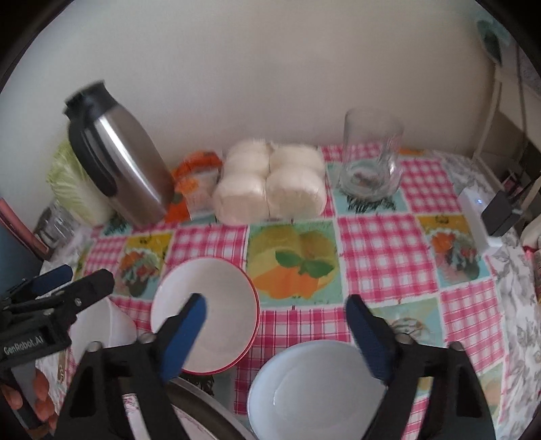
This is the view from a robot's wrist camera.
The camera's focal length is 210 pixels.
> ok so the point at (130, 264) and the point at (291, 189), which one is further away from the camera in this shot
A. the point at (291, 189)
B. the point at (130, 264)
B
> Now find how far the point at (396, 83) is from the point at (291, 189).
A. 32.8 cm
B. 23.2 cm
A
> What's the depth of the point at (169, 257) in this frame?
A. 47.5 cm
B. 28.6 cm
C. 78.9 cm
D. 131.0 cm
B
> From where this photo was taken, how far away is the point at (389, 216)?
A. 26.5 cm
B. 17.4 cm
A
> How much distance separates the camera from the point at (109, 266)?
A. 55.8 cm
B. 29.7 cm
B
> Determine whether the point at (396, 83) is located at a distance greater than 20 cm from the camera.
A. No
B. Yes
B
